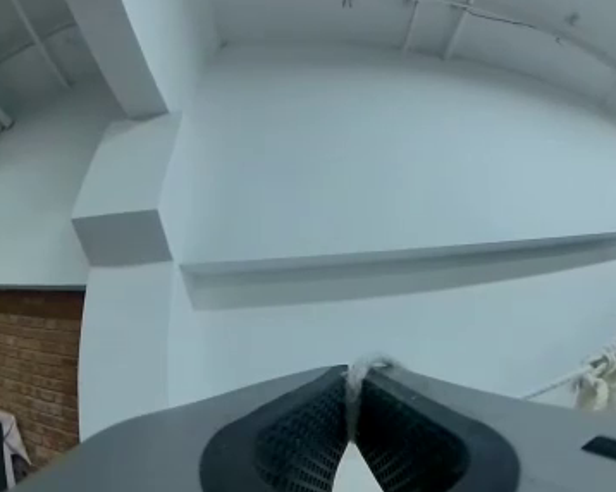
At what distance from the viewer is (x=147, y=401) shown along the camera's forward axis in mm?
784

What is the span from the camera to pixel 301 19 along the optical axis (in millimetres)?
1488

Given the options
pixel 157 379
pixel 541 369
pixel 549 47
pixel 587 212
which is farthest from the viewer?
pixel 549 47

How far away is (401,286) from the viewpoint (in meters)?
1.124

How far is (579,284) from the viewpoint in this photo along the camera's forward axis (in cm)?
107.7

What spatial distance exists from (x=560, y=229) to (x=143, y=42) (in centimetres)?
219.5

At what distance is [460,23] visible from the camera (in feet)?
4.461

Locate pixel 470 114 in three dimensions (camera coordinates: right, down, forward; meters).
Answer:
(1.048, -0.877, 1.390)

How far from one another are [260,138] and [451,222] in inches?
40.10

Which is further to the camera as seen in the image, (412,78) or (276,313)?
(412,78)

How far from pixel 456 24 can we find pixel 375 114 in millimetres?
1167

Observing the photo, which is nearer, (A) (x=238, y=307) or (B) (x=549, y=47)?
(A) (x=238, y=307)

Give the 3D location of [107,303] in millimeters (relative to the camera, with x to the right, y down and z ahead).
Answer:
(-804, 229, 919)

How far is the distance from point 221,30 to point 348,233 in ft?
5.787

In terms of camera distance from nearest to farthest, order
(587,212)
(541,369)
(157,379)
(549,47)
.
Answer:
(157,379)
(541,369)
(587,212)
(549,47)

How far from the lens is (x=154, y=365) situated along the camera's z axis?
83.1 centimetres

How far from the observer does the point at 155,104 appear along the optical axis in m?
1.032

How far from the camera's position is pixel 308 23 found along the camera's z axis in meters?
1.511

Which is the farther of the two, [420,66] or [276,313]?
[420,66]

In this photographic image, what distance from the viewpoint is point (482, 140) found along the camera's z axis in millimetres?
1295

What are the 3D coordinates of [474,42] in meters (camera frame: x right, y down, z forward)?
(1.302, -1.687, 1.517)

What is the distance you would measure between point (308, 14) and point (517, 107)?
170.4cm

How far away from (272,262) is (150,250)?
1.583 ft
